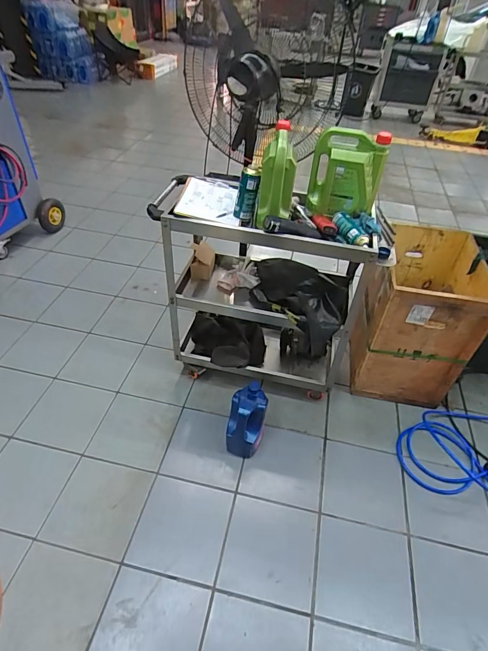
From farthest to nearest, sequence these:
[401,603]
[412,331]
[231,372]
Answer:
[231,372], [412,331], [401,603]

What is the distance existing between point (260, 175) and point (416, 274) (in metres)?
1.080

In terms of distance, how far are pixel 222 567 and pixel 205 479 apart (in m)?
0.305

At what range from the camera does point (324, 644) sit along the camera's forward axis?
1.156 meters

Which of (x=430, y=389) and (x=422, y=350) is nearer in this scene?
(x=422, y=350)

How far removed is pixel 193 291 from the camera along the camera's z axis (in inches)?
65.59

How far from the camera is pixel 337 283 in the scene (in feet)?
5.479

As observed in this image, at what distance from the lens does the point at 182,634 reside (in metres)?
1.130

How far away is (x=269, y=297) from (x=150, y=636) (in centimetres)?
119.9

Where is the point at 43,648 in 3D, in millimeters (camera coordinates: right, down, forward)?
(-571, 918, 1092)

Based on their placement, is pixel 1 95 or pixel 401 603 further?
pixel 1 95

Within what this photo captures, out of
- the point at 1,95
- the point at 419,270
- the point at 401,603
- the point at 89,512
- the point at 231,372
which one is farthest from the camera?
the point at 1,95

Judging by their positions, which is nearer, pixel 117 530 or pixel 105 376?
pixel 117 530

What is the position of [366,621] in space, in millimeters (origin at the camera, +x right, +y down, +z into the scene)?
(385, 928, 1205)

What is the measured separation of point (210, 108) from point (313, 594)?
1.830 m

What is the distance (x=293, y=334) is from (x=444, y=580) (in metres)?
1.059

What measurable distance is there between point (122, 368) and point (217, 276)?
66.0 centimetres

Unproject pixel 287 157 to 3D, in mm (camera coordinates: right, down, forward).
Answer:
(130, -504, 1156)

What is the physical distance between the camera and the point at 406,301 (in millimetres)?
1423

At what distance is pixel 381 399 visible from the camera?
1.797 m

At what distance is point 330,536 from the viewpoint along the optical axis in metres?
1.380

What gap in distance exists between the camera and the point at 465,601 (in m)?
1.271

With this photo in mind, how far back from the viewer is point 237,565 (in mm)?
1282
